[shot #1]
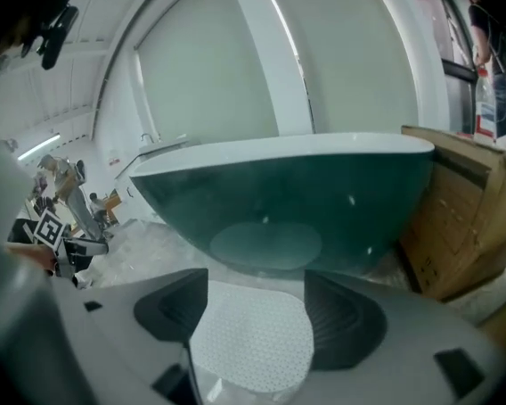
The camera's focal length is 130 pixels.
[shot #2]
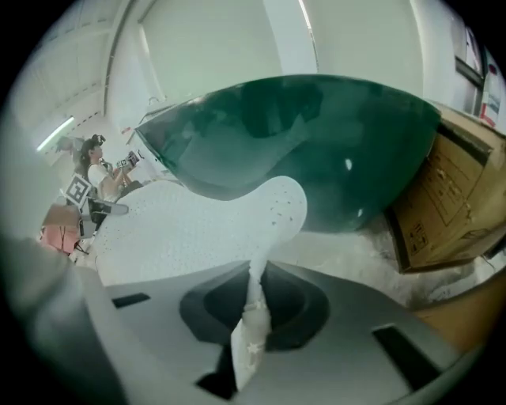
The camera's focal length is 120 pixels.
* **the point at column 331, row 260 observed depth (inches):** 16
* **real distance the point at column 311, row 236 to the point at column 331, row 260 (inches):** 5
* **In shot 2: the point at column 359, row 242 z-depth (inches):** 16
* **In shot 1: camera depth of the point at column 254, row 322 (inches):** 16
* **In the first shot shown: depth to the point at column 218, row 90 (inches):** 37
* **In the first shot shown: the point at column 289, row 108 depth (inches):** 28
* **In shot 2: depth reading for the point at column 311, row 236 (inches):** 20
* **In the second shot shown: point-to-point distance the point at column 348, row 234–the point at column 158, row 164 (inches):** 61
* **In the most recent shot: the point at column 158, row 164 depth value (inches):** 38
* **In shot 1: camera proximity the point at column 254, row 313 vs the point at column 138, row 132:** point at column 254, row 313
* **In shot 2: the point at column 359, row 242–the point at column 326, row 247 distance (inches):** 6
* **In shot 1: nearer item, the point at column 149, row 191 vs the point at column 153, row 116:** point at column 149, row 191
